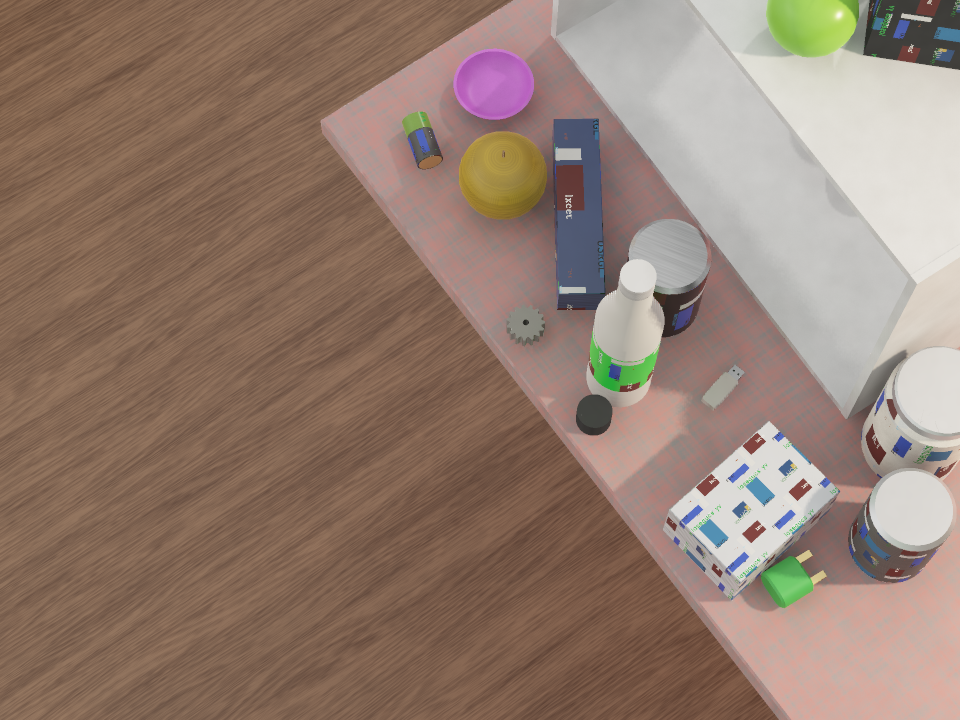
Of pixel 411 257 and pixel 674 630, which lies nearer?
pixel 674 630

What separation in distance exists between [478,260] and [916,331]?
428mm

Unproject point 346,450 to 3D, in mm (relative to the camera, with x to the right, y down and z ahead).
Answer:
(-180, 122, 2677)

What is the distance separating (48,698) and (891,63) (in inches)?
57.60

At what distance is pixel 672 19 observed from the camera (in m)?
1.969

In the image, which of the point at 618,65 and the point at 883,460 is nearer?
the point at 883,460

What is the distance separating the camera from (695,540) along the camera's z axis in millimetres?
1725

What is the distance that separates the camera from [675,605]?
8.533ft

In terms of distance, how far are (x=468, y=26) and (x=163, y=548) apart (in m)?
0.893

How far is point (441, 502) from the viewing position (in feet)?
8.698

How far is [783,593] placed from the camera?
5.702ft

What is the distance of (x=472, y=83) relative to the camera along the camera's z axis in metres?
1.946

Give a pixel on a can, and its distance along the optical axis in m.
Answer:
[674,269], 1.758 m

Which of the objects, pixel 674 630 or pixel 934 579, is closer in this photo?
pixel 934 579

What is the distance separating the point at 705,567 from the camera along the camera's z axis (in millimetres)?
1755

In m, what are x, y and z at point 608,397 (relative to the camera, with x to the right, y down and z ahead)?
(0.117, 0.034, 1.810)

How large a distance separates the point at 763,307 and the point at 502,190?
269mm

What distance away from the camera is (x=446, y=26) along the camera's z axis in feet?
9.578

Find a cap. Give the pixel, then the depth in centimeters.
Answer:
[594,415], 180.1 centimeters
